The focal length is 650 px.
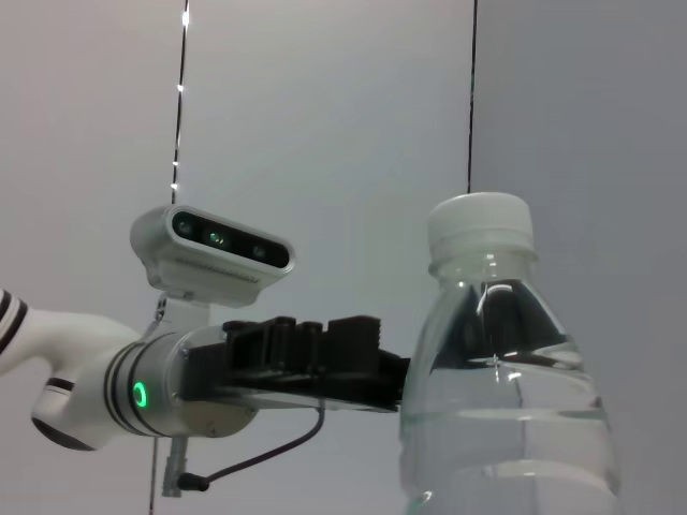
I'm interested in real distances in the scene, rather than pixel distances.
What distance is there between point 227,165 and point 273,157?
6.0 centimetres

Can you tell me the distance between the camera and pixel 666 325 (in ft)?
1.891

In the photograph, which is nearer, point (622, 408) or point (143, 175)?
point (622, 408)

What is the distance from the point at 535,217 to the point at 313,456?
40.1 centimetres

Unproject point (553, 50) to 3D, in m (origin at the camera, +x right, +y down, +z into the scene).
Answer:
(0.234, -0.240, 0.756)

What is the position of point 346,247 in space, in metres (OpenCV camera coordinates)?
(-0.006, -0.015, 0.854)

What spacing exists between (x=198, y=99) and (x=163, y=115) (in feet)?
0.156

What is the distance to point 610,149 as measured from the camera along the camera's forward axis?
2.154 feet

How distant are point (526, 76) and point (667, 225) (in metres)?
0.300

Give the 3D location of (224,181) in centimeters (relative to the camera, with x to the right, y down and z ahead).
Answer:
(-15.7, -9.6, 81.1)

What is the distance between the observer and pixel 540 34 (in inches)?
30.75

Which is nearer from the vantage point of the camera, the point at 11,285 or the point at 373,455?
the point at 11,285

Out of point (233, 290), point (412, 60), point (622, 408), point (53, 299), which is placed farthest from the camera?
point (412, 60)

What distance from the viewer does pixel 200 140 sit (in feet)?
2.643

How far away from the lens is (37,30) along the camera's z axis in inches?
29.48

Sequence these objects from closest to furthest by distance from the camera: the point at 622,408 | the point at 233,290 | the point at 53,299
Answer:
the point at 233,290 → the point at 622,408 → the point at 53,299

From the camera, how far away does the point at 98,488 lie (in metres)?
0.739

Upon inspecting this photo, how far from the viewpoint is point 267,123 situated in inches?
32.82

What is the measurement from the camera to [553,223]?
2.401 feet

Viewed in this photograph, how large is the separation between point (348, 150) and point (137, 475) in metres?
0.475

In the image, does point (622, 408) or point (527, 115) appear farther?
point (527, 115)

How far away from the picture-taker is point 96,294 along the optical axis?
0.751m

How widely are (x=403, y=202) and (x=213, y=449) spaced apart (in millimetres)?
399
